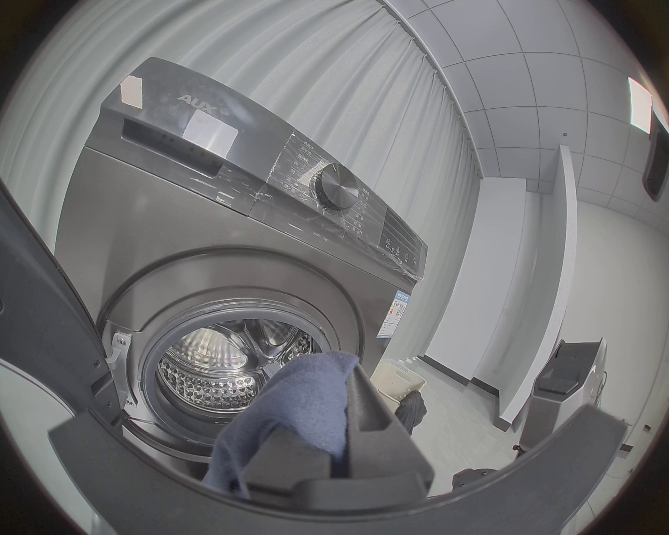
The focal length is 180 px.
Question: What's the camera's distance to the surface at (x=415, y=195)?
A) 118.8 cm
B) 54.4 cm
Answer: A

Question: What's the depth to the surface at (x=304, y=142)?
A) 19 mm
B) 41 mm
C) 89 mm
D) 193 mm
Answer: D

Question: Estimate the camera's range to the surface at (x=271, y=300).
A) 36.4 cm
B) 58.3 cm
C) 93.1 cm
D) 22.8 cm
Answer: D

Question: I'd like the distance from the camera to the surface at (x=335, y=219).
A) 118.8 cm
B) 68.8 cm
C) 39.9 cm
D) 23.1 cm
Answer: D

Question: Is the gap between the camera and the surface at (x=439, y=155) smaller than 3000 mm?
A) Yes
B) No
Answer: A

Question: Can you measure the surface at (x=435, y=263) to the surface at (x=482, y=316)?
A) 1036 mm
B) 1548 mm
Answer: A

